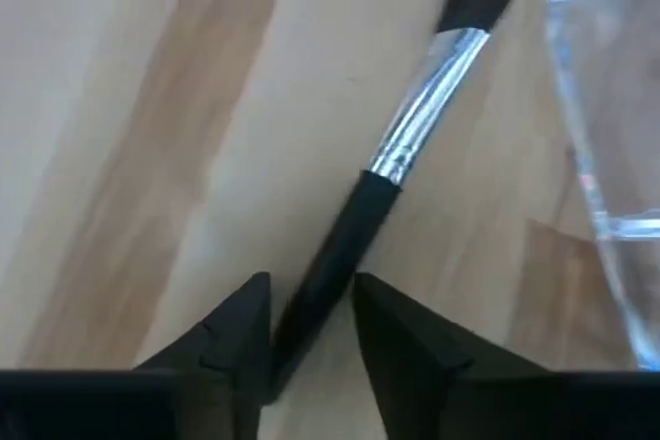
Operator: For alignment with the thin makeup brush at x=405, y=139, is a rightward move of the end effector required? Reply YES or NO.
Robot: YES
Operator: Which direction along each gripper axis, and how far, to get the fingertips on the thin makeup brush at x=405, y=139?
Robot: 1.0 inches right / 1.6 inches up / 0.6 inches forward
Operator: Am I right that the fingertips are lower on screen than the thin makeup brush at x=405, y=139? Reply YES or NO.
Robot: YES
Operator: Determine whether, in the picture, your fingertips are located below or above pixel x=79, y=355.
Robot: above
